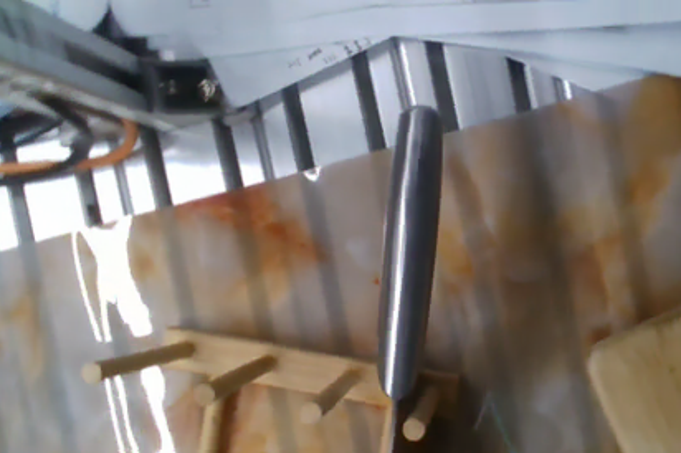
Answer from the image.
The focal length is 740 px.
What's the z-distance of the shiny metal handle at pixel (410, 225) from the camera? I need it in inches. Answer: About 11.6 in
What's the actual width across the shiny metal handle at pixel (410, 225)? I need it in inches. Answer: About 0.8 in
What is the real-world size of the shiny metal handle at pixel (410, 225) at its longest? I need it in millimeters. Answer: About 119 mm
